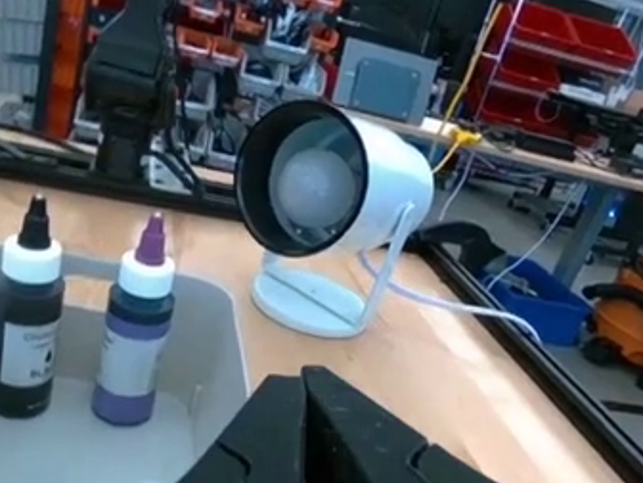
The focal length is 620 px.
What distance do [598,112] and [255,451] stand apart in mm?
4116

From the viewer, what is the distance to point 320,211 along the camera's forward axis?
0.465 meters

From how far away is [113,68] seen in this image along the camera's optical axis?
0.596 m

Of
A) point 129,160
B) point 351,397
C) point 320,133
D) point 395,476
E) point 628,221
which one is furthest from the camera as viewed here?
point 628,221

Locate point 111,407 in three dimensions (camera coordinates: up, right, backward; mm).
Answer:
(-89, -113, -319)

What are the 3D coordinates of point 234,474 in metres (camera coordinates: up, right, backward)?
(-0.025, -0.009, -0.065)

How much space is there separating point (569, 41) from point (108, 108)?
13.166 feet

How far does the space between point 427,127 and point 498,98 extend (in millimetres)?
1800

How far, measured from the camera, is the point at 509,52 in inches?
159.41

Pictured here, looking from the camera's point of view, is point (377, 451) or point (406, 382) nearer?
point (377, 451)

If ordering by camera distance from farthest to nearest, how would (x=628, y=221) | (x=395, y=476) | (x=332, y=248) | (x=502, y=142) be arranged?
1. (x=628, y=221)
2. (x=502, y=142)
3. (x=332, y=248)
4. (x=395, y=476)

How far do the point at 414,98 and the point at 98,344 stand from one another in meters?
2.123

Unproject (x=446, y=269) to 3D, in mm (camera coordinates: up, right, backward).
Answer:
(-32, 136, -709)

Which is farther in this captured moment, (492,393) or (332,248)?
(492,393)

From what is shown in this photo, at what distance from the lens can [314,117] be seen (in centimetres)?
46.7

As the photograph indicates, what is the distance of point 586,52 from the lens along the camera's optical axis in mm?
4131

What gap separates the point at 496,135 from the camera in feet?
8.749

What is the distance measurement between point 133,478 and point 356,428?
25.8cm

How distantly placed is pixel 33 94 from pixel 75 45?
31.0cm

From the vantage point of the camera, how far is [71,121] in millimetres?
2434

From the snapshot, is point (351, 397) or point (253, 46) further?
point (253, 46)

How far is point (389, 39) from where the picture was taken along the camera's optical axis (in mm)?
2343

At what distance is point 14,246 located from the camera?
0.281 meters
